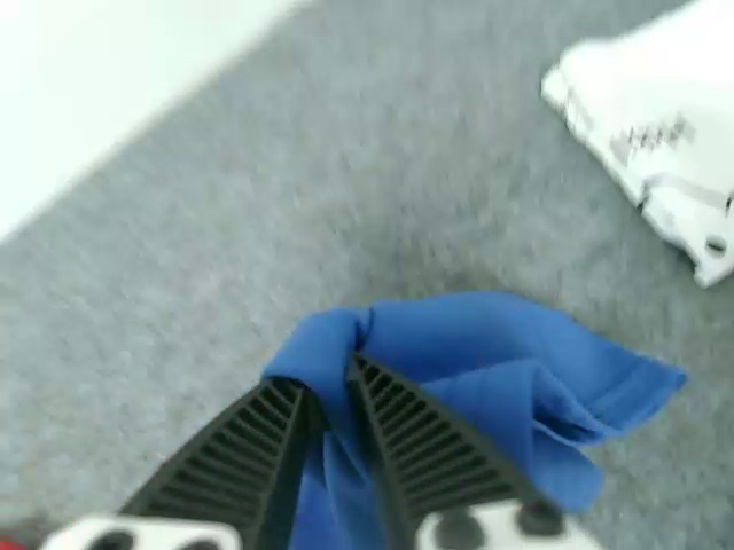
### What distance is there between pixel (618, 339) and pixel (63, 226) (meters)?
0.405 m

### distance camera pixel (115, 421)
[meters]
0.332 m

### What's the 3D distance pixel (627, 21) to pixel (115, 421) (meters)?
0.465 m

